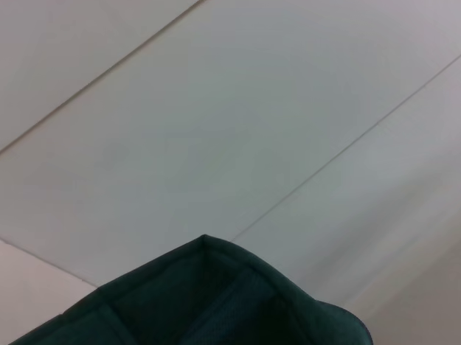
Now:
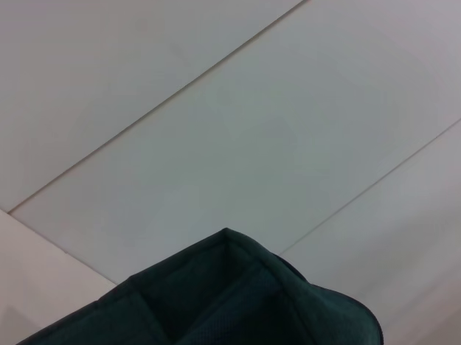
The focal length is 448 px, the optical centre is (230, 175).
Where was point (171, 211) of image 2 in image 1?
[125, 193]
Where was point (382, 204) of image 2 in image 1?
[347, 175]
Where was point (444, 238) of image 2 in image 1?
[408, 205]
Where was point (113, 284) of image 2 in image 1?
[67, 271]
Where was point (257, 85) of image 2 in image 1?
[212, 53]
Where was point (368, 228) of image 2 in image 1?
[334, 199]
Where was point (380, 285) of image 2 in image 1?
[347, 254]
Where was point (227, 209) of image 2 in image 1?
[187, 187]
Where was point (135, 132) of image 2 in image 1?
[77, 107]
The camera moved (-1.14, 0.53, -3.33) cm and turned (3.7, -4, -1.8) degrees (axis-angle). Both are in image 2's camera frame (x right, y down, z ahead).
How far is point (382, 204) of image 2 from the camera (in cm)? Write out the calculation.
Match in image 1: (347, 175)
Lens distortion: small
With the camera's turn undone = (347, 175) rotated by (-3.7, 4, 1.8) degrees = (381, 209)
Shift in y = 209 - 204 = 5 px, too small to triangulate
Depth ≈ 78.7 cm
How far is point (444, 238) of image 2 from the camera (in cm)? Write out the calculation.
Match in image 1: (408, 205)
Lens distortion: small
With the camera's turn undone = (408, 205) rotated by (-3.7, 4, 1.8) degrees = (445, 242)
Shift in y = 242 - 238 = 4 px, too small to triangulate
Depth ≈ 103.8 cm
